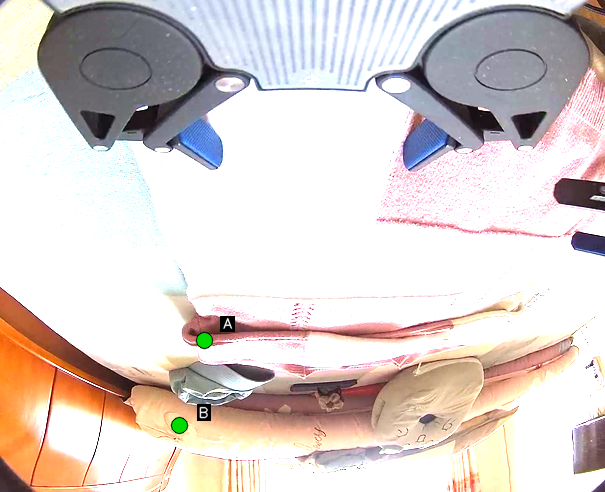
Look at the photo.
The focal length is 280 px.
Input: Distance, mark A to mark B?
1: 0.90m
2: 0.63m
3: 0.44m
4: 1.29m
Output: 2: 0.63m
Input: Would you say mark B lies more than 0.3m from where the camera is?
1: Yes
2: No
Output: 1: Yes
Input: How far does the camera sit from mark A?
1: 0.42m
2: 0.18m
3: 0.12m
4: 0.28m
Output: 4: 0.28m
